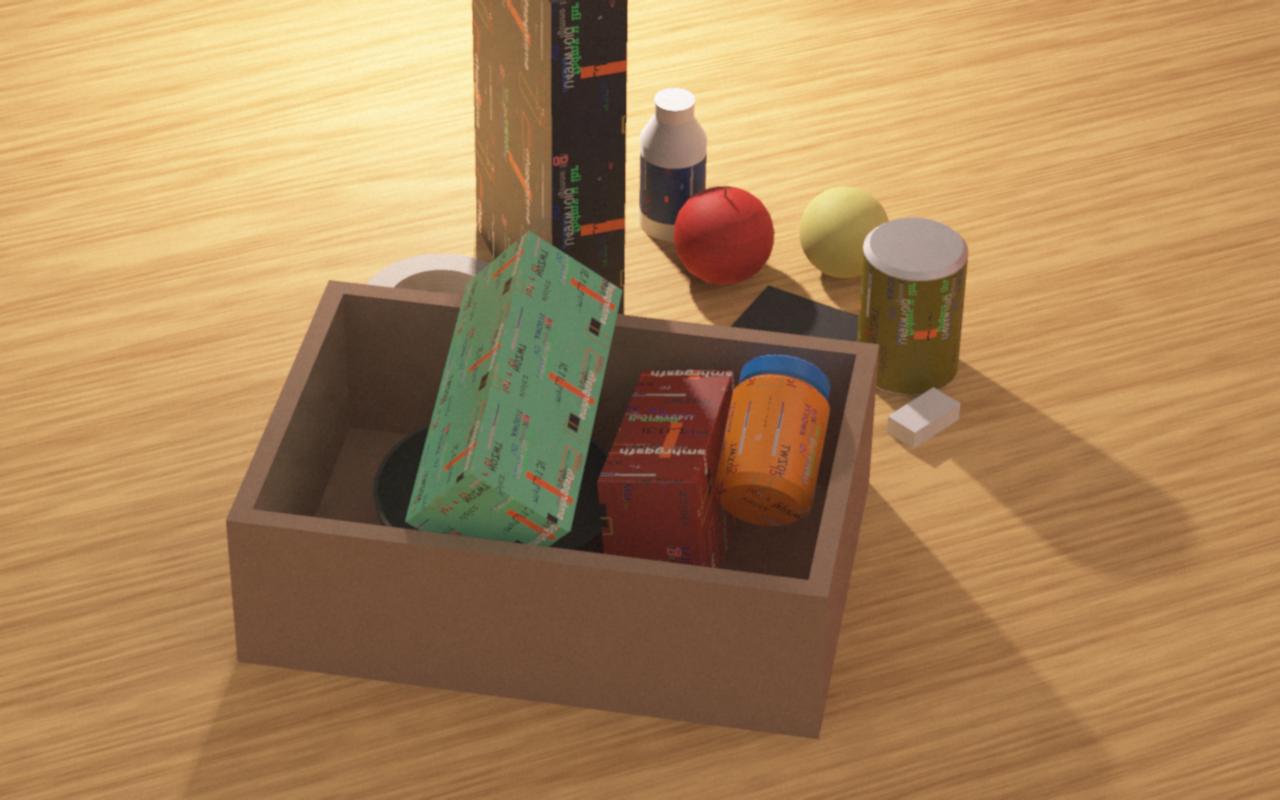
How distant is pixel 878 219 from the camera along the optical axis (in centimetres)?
247.5

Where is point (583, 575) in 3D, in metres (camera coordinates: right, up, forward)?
(-0.035, -0.109, 2.071)

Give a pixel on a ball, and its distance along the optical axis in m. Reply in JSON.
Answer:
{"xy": [839, 230], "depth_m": 2.465}

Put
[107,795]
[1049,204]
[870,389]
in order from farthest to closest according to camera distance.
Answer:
[1049,204], [870,389], [107,795]

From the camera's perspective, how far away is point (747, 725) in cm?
212.4

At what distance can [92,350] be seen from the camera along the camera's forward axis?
2.429 m

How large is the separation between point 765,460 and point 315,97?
27.85 inches

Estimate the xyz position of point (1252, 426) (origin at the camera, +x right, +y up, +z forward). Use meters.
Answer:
(0.435, -0.019, 2.377)

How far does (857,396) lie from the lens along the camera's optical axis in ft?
7.229

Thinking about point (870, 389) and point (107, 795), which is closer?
point (107, 795)

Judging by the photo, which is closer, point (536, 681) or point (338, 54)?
point (536, 681)

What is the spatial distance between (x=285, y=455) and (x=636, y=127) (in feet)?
1.962

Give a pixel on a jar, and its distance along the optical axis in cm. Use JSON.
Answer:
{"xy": [773, 441], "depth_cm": 215.1}

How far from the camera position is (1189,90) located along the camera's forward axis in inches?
107.08

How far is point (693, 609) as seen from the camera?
2072 mm

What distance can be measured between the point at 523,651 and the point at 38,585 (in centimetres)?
34.5

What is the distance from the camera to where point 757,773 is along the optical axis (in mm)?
2096

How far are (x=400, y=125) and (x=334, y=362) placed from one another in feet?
1.402

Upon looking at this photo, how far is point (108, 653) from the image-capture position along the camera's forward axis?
217.5 centimetres
